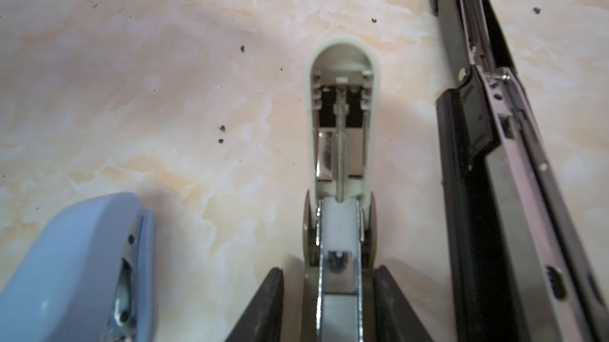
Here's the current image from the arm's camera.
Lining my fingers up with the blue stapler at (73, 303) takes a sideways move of 3.0 inches to the left.
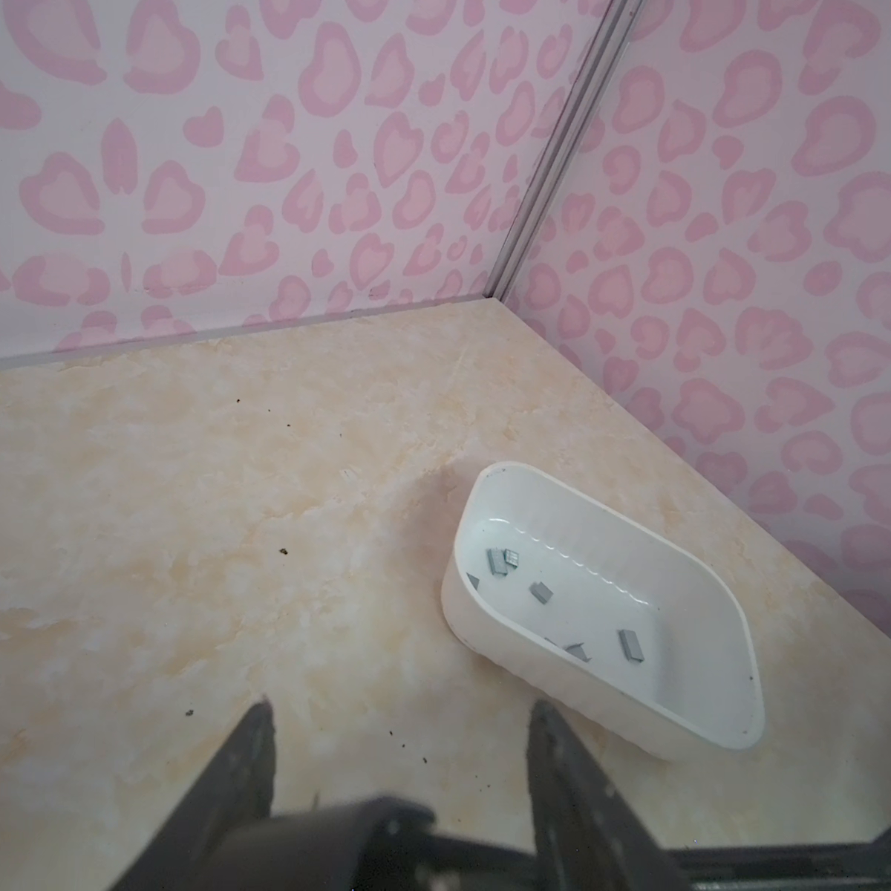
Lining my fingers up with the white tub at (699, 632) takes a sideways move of 10.6 inches to the right.
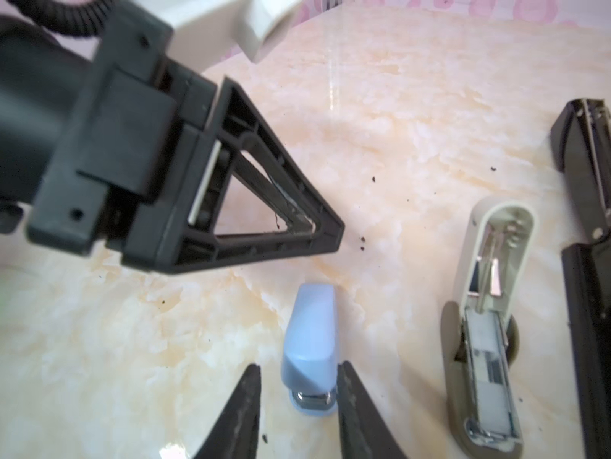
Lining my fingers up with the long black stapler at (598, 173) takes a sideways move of 7.9 inches to the right.
